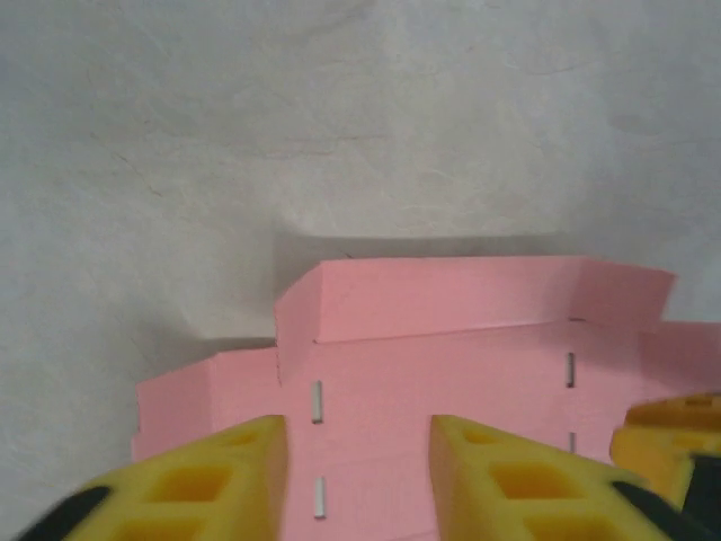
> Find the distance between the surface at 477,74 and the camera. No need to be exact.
About 9 inches
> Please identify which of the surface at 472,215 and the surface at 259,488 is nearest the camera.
The surface at 259,488
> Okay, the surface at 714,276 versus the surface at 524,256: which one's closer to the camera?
The surface at 524,256
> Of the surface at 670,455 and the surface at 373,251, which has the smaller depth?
The surface at 670,455
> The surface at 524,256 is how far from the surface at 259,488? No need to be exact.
About 8 inches
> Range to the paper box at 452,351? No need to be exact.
About 9 inches
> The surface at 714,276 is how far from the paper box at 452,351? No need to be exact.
About 8 inches
